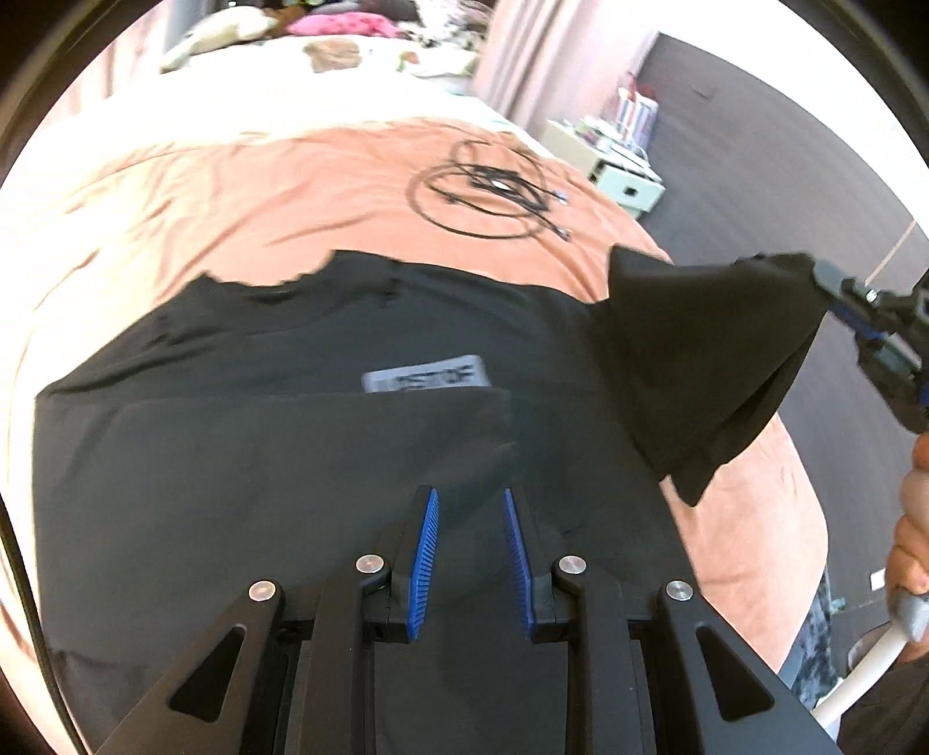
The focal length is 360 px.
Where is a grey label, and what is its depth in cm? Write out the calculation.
Pixel: (431, 374)
Opposite edges: (362, 377), (485, 370)
Span in the image = √((485 - 362)² + (377 - 370)²) = 123 px
True span ≈ 10.6 cm
Depth = focal length × true span / span in the image = 360 × 10.6 / 123 = 31.0 cm
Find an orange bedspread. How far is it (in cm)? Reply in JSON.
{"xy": [244, 193], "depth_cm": 35.8}
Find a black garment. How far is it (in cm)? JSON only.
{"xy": [280, 441], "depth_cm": 23.0}
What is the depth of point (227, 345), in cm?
25.5
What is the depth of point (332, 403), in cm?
25.7
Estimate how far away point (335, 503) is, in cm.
21.8
